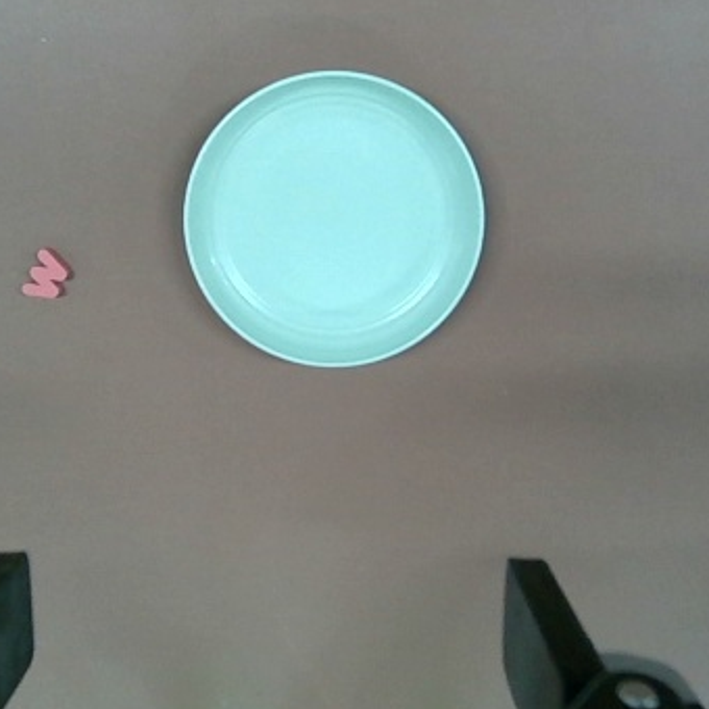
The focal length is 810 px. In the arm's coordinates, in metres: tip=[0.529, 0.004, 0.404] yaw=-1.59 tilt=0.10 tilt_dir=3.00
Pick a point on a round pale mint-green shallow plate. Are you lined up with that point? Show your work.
Round pale mint-green shallow plate: at (334, 207)
Going straight down, the gripper lands at: (313, 243)
Error right in the image ≈ 0.015 m
Error up in the image ≈ 0.025 m
Image right, in the arm's axes = (cos(yaw), sin(yaw)) = (cos(-1.59), sin(-1.59)) = (-0.019, -1.000)
Image up, in the arm's axes = (-sin(yaw), cos(yaw)) = (1.000, -0.019)
Move = error right × image right + error up × image up = 0.015 × (-0.019, -1.000) + 0.025 × (1.000, -0.019) = (0.025, -0.015) m
New position = tip + move = (0.529, 0.004) + (0.025, -0.015) = (0.554, -0.011) m
Length of the move = √(0.025² + (-0.015)²) = 0.029 m
Lined up (within 0.02 m)? 0.029 ≥ 0.02, so no
